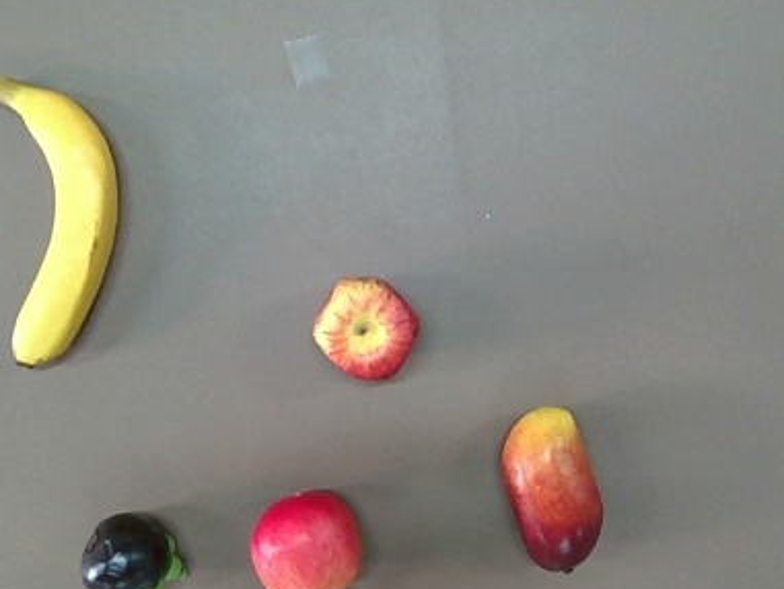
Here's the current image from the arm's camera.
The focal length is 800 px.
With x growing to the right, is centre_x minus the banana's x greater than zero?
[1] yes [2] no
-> 1
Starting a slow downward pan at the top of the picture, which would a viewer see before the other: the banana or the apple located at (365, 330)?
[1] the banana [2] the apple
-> 1
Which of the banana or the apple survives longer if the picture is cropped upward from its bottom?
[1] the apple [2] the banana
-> 2
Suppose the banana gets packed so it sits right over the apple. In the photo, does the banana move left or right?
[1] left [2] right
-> 2
